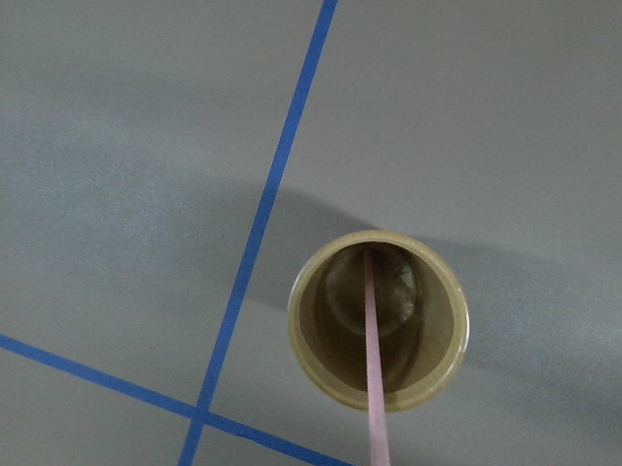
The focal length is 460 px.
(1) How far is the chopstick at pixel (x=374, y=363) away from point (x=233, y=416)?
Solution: 17.1cm.
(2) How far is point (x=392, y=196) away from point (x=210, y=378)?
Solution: 19.3cm.
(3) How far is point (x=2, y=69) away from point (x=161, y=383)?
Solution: 27.7cm.
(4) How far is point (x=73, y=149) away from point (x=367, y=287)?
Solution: 25.2cm.
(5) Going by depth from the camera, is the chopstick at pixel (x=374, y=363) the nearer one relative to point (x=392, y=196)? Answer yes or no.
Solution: Yes.
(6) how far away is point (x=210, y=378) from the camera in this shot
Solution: 34.5cm.
